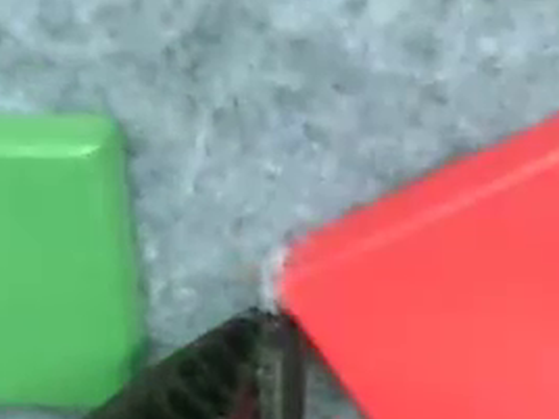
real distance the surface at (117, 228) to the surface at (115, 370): 0.7in
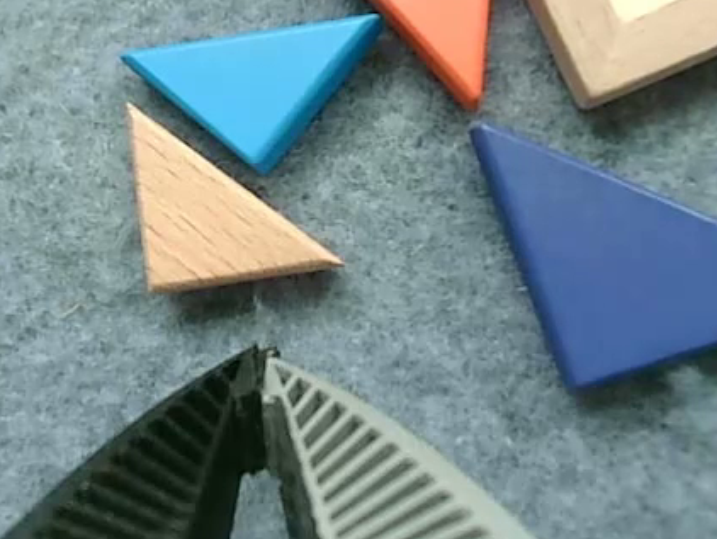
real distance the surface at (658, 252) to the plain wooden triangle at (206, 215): 2.9in
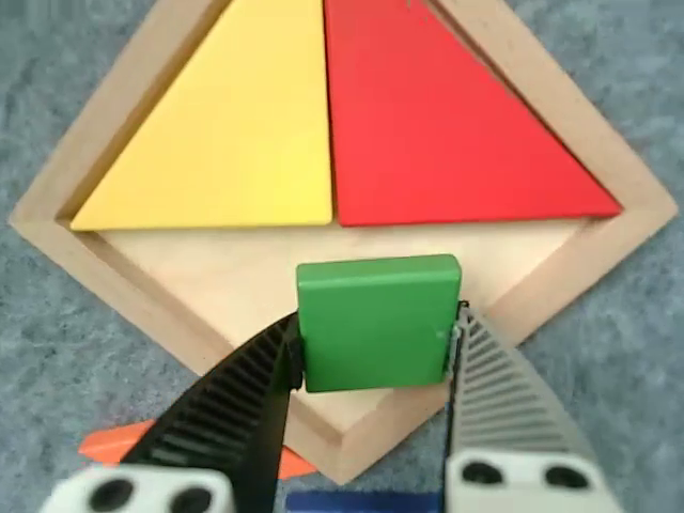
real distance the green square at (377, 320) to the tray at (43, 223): 3.6in
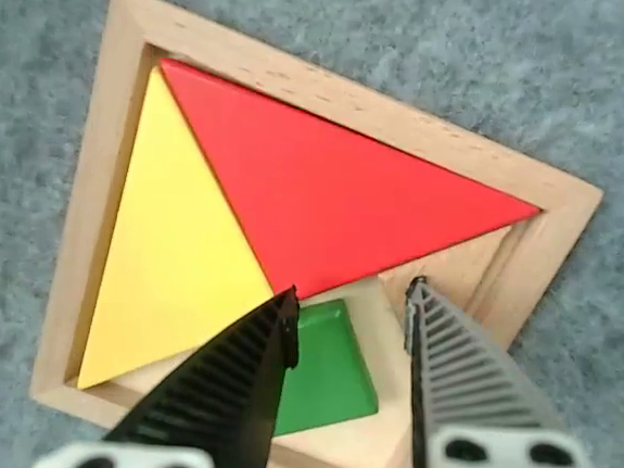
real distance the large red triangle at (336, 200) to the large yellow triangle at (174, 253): 1.8in
